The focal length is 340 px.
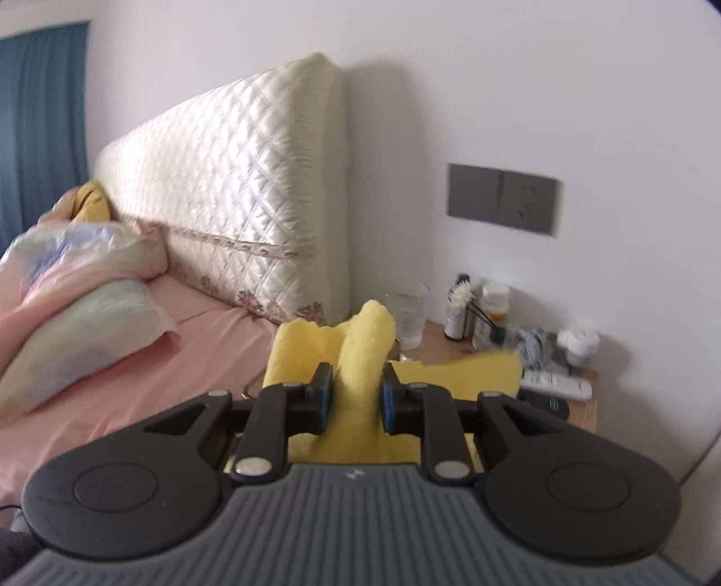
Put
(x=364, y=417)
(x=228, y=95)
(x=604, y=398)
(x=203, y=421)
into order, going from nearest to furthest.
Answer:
(x=203, y=421), (x=364, y=417), (x=604, y=398), (x=228, y=95)

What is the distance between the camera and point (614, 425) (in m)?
0.46

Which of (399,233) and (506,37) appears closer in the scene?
(506,37)

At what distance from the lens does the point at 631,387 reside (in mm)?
425

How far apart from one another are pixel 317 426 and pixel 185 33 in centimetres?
115.8

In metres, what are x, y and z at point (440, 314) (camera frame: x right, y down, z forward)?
(0.156, 0.041, 0.610)

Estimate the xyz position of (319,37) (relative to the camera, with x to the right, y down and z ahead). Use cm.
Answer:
(-7.4, -50.4, 52.6)

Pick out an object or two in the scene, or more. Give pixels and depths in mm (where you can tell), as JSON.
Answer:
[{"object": "water glass", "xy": [407, 315]}, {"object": "pink sheet", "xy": [134, 384], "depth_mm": 425}, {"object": "grey socket plate", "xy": [505, 198], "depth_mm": 470}, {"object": "white remote", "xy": [558, 386], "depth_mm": 413}, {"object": "quilted headboard", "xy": [234, 216], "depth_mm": 582}, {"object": "wooden nightstand", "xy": [450, 356]}]

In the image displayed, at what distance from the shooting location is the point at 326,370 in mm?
114

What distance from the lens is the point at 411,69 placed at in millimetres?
470

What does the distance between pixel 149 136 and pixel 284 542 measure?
1.06 meters

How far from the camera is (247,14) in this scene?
580 mm

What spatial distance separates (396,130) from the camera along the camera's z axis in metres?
0.53

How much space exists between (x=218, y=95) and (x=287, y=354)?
677mm

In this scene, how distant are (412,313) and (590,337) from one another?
0.29 meters

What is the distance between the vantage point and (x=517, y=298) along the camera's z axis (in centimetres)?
51.5

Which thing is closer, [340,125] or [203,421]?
[203,421]

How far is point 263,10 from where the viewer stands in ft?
1.82
